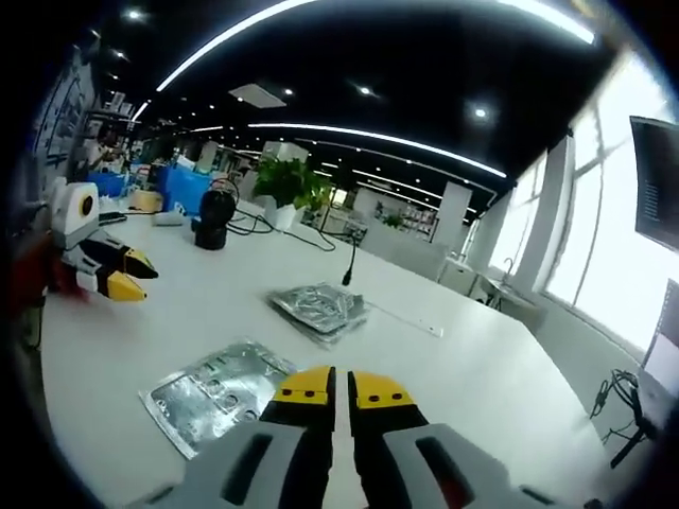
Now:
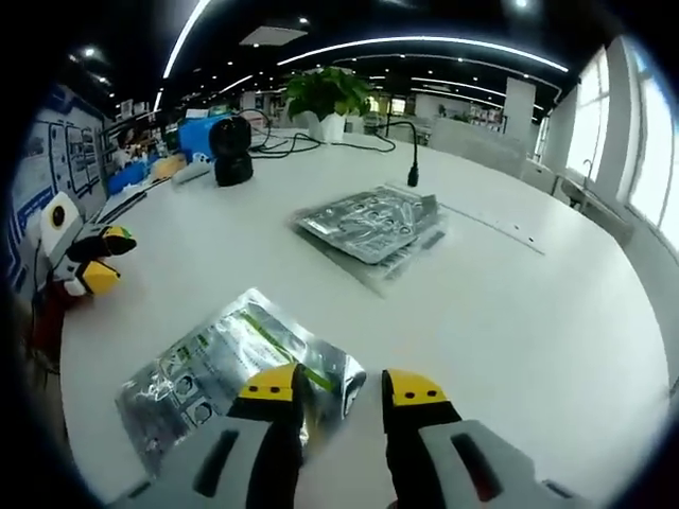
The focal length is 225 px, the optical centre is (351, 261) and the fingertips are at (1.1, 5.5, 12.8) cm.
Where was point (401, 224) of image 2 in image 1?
[339, 312]
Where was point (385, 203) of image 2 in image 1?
[327, 296]
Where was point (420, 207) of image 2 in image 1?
[352, 302]
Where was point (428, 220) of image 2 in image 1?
[356, 311]
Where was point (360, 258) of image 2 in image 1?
[316, 328]
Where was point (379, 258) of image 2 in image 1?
[327, 330]
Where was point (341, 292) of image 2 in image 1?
[304, 347]
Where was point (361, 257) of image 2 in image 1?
[316, 328]
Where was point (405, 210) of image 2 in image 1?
[341, 303]
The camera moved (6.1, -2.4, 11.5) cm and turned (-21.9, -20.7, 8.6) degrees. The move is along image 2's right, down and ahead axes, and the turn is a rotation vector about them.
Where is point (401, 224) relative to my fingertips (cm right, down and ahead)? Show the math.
In image 1: (339, 312)
Lens distortion: small
Corrected for the turn = (339, 312) rotated by (21.9, 20.7, -8.6) degrees = (424, 219)
Parallax in x = 424 - 401 = 23 px
Pixels from centre = 424 - 351 = 73 px
Depth = (focal length × move right - pixels from centre × move ahead) / parallax = (225 × 6.1 - 73 × 11.5) / 23 = (1372.5 - 839.5) / 23 = 533 / 23 = 23.2 cm
Right of the camera ≈ 5.3 cm
Down from the camera ≈ -3.9 cm
From the fingertips = (right, down, depth) - fingertips = (5.3, -3.9, 23.2) - (1.1, 5.5, 12.8) = (4.2, -9.4, 10.4) cm
Would the fingertips close on that exact spot? no
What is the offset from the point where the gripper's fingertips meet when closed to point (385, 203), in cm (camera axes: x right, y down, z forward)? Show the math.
In image 1: (327, 296)
Lens distortion: small
Corrected for the turn = (327, 296) rotated by (21.9, 20.7, -8.6) degrees = (410, 205)
Parallax in x = 410 - 385 = 25 px
Pixels from centre = 410 - 351 = 59 px
Depth = (focal length × move right - pixels from centre × move ahead) / parallax = (225 × 6.1 - 59 × 11.5) / 25 = (1372.5 - 678.5) / 25 = 694 / 25 = 27.8 cm
Right of the camera ≈ 4.4 cm
Down from the camera ≈ -7.4 cm
From the fingertips = (right, down, depth) - fingertips = (4.4, -7.4, 27.8) - (1.1, 5.5, 12.8) = (3.3, -12.9, 15.0) cm
Would the fingertips close on that exact spot? no
